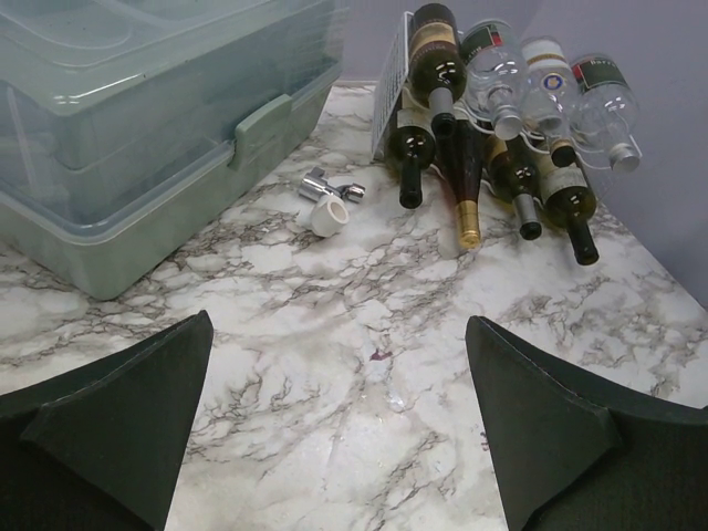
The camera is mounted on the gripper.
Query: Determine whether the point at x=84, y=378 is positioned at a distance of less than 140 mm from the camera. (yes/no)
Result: Yes.
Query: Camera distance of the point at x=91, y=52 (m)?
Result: Approximately 0.279 m.
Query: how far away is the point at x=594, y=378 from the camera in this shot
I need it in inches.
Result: 3.6 in.
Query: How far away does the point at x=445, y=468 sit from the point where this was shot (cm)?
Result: The point at x=445, y=468 sits about 40.6 cm away.
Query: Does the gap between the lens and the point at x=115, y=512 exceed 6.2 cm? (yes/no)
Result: Yes.
